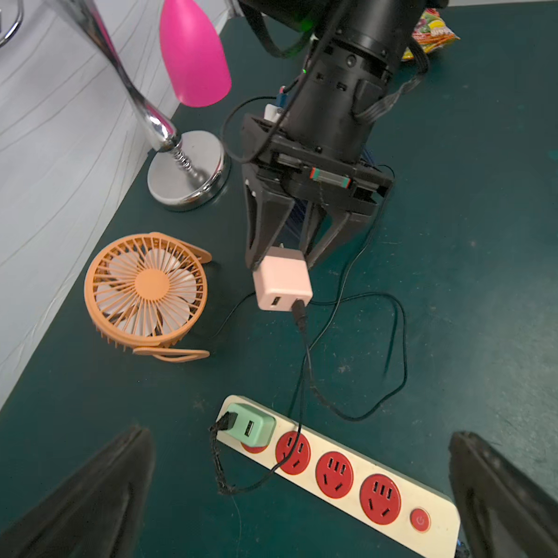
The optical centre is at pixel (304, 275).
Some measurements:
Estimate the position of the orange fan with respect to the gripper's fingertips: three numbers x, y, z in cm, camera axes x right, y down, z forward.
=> (-17.7, -4.0, 26.1)
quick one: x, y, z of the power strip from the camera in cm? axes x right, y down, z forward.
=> (7.8, 19.5, 28.2)
